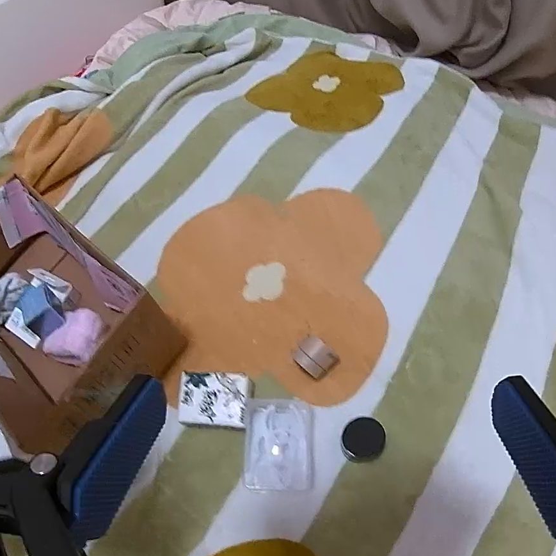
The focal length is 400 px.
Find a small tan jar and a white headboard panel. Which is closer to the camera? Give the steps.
Small tan jar: pixel (316, 356), depth: about 33.3 cm
White headboard panel: pixel (49, 23), depth: about 66.9 cm
Comparison: 33.3 < 66.9
Closer: small tan jar
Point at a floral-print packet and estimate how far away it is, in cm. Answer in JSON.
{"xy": [215, 398], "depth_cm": 31.6}
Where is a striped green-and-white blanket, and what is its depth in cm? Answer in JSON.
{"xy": [453, 215], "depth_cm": 45.8}
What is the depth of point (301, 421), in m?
0.32
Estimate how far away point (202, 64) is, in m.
0.66
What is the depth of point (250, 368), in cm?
35.3
